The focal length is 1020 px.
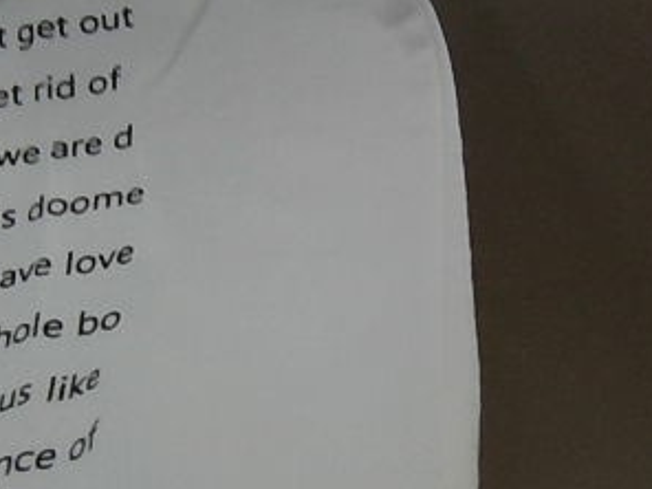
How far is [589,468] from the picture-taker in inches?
12.47

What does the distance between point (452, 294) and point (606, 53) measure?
0.123 meters

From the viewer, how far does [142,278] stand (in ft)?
0.878

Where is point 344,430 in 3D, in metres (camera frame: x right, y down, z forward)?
(0.004, 0.043, 0.234)

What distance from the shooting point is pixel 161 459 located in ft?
0.778

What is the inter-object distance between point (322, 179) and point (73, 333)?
0.077m

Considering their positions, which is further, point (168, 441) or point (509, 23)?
point (509, 23)

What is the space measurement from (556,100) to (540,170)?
23 mm

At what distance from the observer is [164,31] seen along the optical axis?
0.295m

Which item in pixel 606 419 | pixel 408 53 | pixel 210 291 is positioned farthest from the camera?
pixel 606 419

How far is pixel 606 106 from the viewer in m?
0.329

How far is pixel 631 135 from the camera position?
32.7cm

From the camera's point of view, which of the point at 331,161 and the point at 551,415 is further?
the point at 551,415

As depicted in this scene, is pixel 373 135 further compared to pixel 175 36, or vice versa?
pixel 175 36

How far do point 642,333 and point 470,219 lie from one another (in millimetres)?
65

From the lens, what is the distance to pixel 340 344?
247mm

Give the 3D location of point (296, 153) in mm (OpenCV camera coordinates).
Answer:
(-8, -24, 272)

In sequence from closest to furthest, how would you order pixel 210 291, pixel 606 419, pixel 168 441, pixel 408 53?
pixel 168 441 < pixel 210 291 < pixel 408 53 < pixel 606 419

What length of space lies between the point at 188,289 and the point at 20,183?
0.065m

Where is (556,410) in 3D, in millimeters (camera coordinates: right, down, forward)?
(73, 53, 320)

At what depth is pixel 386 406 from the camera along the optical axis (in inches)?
9.35

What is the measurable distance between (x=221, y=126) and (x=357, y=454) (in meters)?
0.101

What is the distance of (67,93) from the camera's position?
0.297 metres
